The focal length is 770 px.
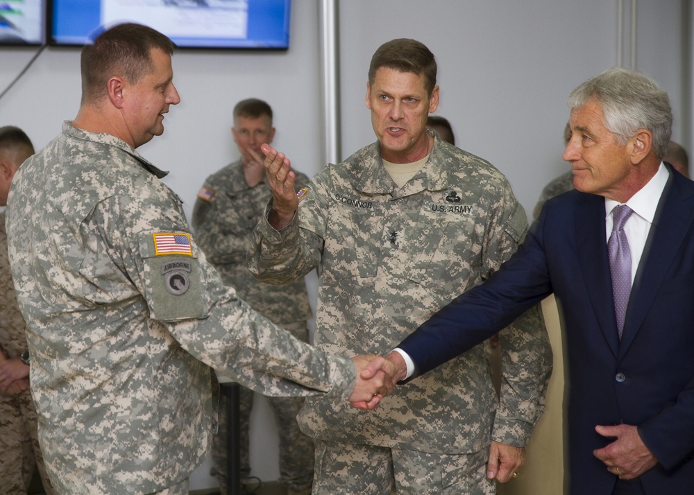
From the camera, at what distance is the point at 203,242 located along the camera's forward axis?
13.1 feet

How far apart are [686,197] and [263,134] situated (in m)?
2.53

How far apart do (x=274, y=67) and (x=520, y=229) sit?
7.54ft

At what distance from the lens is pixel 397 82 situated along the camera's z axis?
230 cm

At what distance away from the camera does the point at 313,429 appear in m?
2.29

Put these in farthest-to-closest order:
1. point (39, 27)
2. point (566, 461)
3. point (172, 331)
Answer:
1. point (39, 27)
2. point (566, 461)
3. point (172, 331)

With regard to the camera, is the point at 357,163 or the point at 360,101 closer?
the point at 357,163

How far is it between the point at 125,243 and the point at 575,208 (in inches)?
46.0

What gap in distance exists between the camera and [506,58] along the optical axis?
4.48 meters

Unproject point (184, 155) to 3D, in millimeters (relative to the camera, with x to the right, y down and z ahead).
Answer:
(-876, -495, 4145)

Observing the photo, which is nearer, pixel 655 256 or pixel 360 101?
pixel 655 256

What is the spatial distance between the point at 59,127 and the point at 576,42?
2971 millimetres

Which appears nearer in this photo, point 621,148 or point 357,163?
point 621,148

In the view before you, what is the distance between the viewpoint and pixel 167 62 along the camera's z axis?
6.46 feet

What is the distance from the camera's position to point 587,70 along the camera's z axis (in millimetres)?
4598

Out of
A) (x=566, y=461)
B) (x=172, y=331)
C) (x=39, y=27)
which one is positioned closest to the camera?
(x=172, y=331)

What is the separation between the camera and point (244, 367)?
6.07 feet

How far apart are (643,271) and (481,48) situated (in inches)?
113

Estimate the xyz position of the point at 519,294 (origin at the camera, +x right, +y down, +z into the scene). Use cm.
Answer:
(48, 13, 216)

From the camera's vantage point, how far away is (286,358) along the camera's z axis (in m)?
1.86

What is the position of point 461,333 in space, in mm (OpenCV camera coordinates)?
(321, 241, 2162)

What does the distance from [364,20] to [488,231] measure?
2294 mm

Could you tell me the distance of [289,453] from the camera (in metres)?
4.04
